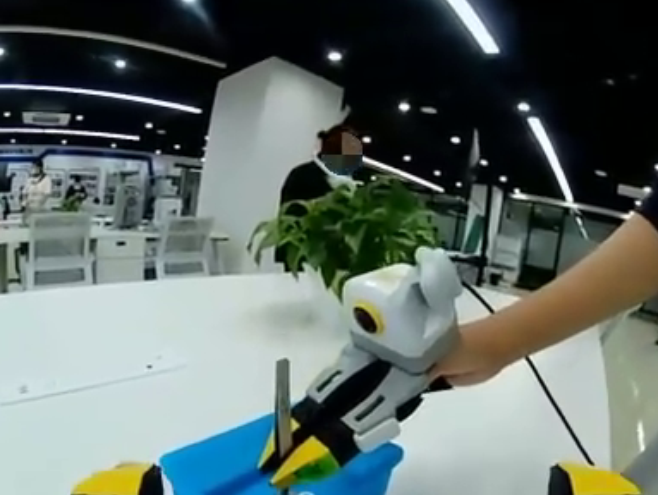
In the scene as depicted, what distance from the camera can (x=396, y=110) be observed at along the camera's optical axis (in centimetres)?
451.2

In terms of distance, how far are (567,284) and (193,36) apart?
4.048 meters

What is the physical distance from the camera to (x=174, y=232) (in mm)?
2781

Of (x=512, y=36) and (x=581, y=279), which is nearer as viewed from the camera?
(x=581, y=279)

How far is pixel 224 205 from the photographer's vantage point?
354.9 cm

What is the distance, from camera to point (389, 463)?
24.8 cm

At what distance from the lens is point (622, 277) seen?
0.228 metres

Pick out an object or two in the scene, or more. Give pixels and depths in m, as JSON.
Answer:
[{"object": "potted plant", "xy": [346, 229], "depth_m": 0.690}]

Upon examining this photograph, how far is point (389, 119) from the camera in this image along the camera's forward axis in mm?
4795

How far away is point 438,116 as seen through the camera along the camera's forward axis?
4.444m

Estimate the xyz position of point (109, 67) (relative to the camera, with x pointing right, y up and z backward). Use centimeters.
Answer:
(-277.0, 239.2, -357.6)

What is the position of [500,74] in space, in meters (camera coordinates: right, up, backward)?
(1.729, 1.891, -3.204)

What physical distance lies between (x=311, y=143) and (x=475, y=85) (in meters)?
1.929

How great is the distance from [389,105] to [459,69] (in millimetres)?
1222

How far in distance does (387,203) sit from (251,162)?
2.815 metres

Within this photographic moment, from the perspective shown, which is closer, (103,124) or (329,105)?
(329,105)

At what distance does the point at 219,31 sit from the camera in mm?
3127

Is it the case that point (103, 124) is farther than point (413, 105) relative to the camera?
Yes
